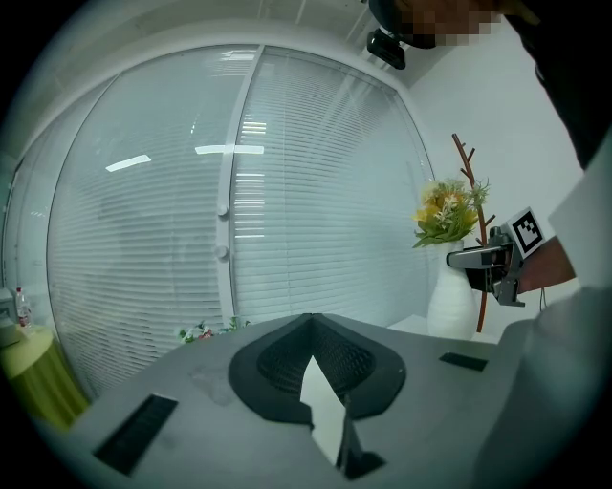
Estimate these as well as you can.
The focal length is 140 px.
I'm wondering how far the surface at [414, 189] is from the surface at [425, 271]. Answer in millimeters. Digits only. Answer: 403
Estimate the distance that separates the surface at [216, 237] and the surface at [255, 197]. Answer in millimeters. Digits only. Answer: 149
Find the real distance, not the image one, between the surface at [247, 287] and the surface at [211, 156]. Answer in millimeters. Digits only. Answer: 389
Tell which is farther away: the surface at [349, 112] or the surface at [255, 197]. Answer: surface at [349, 112]
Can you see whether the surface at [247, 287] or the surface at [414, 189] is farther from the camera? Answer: surface at [414, 189]
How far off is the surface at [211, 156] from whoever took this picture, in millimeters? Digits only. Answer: 337
